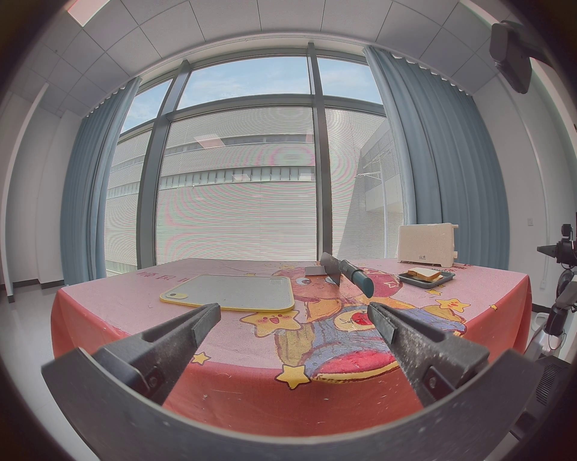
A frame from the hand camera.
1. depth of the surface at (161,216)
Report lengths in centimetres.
114 cm
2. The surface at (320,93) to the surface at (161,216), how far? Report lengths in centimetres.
170 cm
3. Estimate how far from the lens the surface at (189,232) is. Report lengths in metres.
1.12 m
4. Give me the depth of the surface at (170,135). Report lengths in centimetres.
115 cm
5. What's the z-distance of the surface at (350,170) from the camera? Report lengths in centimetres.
106 cm
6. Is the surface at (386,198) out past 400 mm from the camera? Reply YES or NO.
YES
